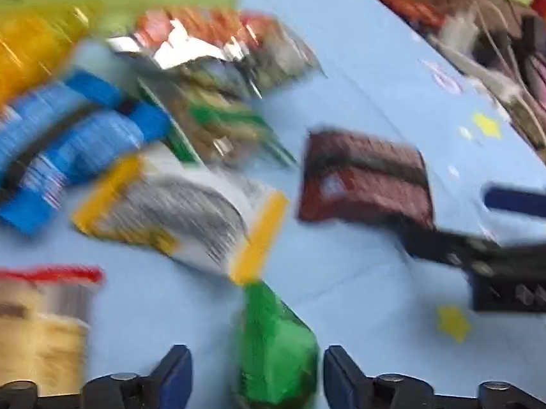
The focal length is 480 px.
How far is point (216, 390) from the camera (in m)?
0.177
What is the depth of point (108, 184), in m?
0.201
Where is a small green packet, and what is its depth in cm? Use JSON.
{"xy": [274, 374], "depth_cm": 14.0}
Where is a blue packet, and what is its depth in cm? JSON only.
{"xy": [60, 138], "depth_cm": 18.9}
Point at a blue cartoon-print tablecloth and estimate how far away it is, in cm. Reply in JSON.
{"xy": [380, 55], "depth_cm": 42.8}
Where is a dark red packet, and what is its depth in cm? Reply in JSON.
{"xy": [364, 180], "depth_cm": 24.5}
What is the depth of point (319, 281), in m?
0.229
